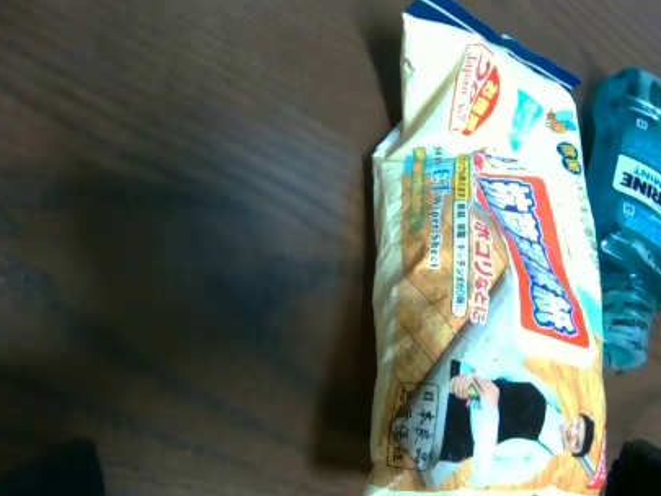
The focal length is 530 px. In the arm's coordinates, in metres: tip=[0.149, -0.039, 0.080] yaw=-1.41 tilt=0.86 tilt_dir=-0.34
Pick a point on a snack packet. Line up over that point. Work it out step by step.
Snack packet: at (487, 436)
Going straight down, the gripper lands at: (208, 449)
Offset right in the picture ≈ 0.078 m
Offset up in the picture ≈ 0.006 m
Picture right, in the arm's axes = (cos(yaw), sin(yaw)) = (cos(-1.41), sin(-1.41)) = (0.160, -0.987)
Picture up, in the arm's axes = (-sin(yaw), cos(yaw)) = (0.987, 0.160)
Move = offset right × picture right + offset up × picture up = 0.078 × (0.160, -0.987) + 0.006 × (0.987, 0.160) = (0.018, -0.076) m
New position = tip + move = (0.149, -0.039) + (0.018, -0.076) = (0.167, -0.115) m
Distance to move = √(0.018² + (-0.076)²) = 0.078 m
Lined up before moving (within 0.02 m)? 0.078 ≥ 0.02, so no
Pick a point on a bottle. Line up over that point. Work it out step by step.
Bottle: at (647, 136)
Going straight down, the gripper lands at: (208, 449)
Offset right in the picture ≈ 0.215 m
Offset up in the picture ≈ 0.161 m
Picture right, in the arm's axes = (cos(yaw), sin(yaw)) = (cos(-1.41), sin(-1.41)) = (0.160, -0.987)
Picture up, in the arm's axes = (-sin(yaw), cos(yaw)) = (0.987, 0.160)
Move = offset right × picture right + offset up × picture up = 0.215 × (0.160, -0.987) + 0.161 × (0.987, 0.160) = (0.193, -0.186) m
New position = tip + move = (0.149, -0.039) + (0.193, -0.186) = (0.342, -0.225) m
Distance to move = √(0.193² + (-0.186)²) = 0.268 m
Lined up before moving (within 0.02 m)? 0.268 ≥ 0.02, so no
